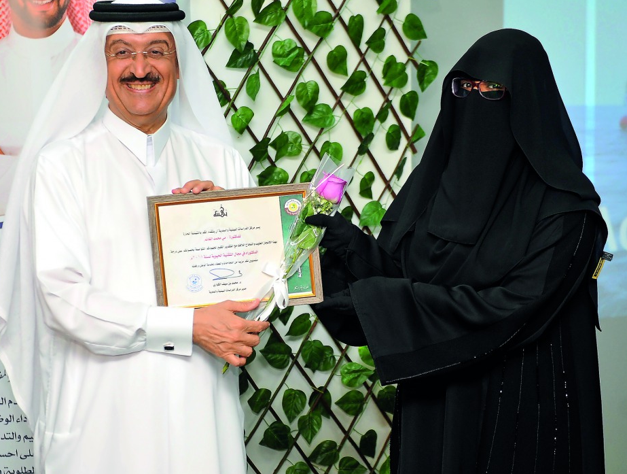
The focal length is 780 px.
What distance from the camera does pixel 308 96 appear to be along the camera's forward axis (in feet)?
7.51

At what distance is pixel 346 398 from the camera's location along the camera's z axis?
2379mm

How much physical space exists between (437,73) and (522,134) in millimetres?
1013

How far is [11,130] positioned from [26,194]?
1.70 feet

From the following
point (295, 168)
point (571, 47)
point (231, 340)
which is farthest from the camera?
point (571, 47)

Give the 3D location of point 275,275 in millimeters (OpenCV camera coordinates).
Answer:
(-78, 78, 1597)

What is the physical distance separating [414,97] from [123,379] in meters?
1.30

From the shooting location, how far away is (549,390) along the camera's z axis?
1636mm

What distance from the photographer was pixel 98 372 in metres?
1.60

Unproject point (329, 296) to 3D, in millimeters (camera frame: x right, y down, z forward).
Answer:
(34, 130, 1694)

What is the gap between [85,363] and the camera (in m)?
1.61

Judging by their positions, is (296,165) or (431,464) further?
(296,165)

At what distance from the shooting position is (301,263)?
5.28 ft

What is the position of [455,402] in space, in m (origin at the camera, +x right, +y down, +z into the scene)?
(0.30, 0.35, 1.64)

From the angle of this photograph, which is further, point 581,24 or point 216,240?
point 581,24

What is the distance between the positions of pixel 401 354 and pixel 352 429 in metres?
0.91

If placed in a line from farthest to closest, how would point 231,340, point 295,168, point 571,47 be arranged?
point 571,47, point 295,168, point 231,340

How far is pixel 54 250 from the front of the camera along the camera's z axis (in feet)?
5.15

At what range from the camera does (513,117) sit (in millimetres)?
1630

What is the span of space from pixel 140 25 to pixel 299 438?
4.45 ft

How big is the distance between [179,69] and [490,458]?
1.09 metres

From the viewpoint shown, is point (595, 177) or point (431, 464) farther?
point (595, 177)

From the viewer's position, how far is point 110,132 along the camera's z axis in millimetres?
1715
